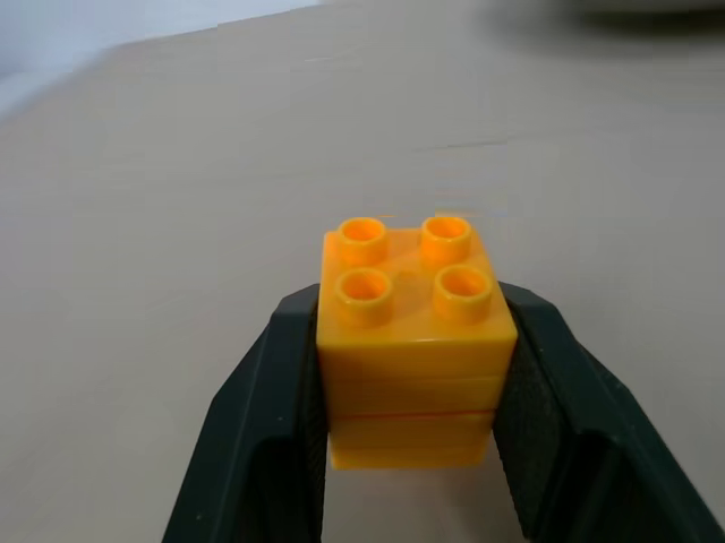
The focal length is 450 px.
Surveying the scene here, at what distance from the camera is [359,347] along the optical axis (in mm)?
68

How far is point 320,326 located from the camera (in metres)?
0.071

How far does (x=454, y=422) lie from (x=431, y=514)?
0.67 inches

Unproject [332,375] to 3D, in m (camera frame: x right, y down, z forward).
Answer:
(-0.005, 0.016, 0.072)

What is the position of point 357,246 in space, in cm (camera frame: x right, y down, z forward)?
(-0.1, -0.5, 8.2)

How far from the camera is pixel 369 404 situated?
3.00 inches

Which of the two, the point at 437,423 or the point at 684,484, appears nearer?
the point at 684,484

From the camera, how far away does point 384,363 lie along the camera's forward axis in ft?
0.230

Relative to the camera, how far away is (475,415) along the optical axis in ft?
0.259

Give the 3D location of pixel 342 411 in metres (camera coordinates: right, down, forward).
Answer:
(-0.003, 0.024, 0.077)

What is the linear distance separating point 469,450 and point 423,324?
0.032 metres

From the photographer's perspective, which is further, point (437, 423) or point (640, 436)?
point (437, 423)

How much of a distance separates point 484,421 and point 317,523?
33 mm

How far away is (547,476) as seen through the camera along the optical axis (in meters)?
0.061

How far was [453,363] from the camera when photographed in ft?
0.232

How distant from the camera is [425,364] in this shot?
7.1cm

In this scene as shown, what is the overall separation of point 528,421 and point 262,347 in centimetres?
4.1

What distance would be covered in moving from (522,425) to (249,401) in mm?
41

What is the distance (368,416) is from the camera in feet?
0.258

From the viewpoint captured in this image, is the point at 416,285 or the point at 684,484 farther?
the point at 416,285
